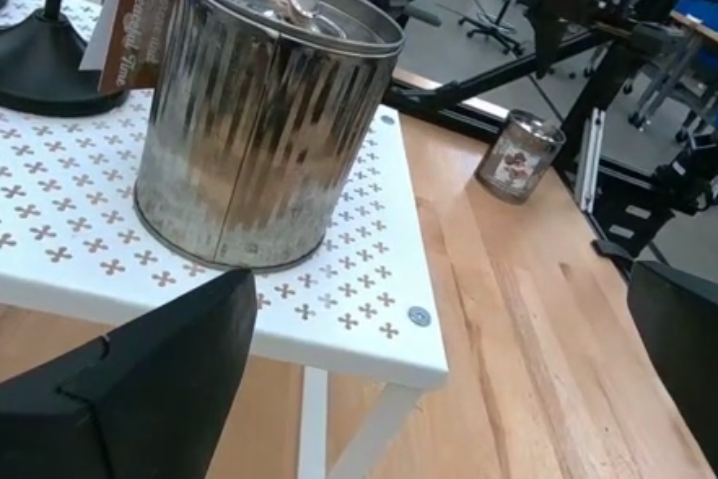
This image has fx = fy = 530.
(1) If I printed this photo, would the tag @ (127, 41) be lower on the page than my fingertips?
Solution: no
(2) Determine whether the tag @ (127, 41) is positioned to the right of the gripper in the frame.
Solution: no
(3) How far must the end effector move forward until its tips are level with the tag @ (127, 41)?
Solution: 85 mm
